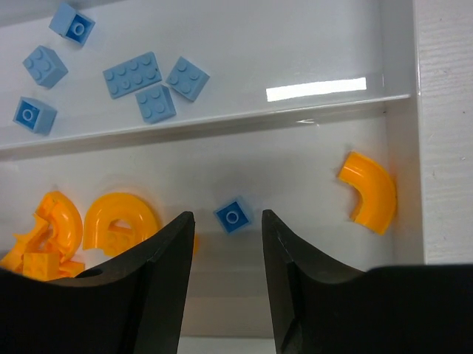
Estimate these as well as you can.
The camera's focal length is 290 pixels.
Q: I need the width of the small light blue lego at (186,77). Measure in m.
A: 0.018
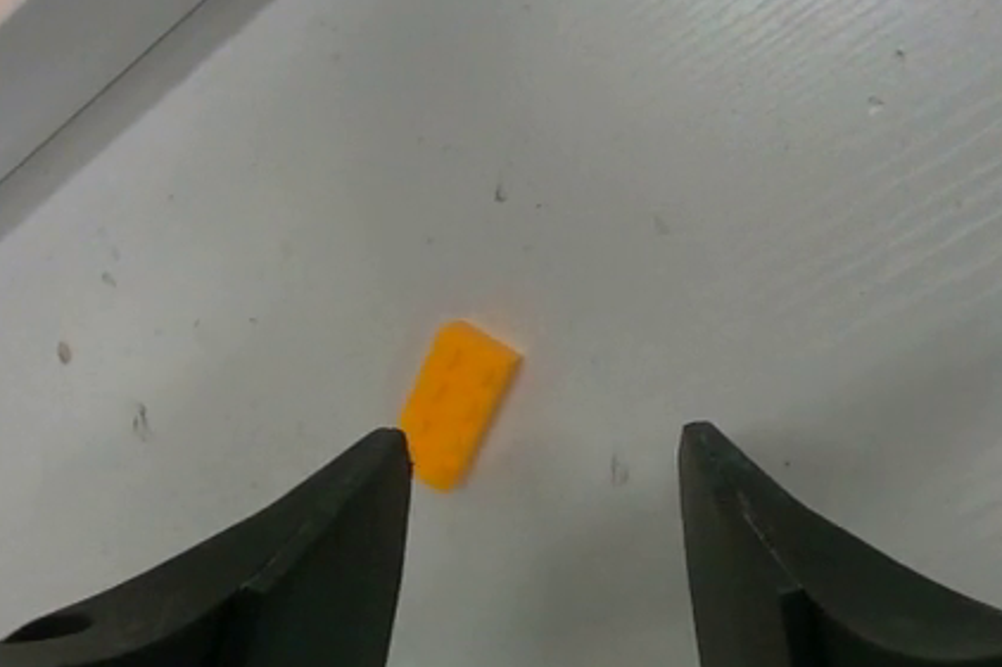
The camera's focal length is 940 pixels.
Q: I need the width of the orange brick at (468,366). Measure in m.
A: 0.017
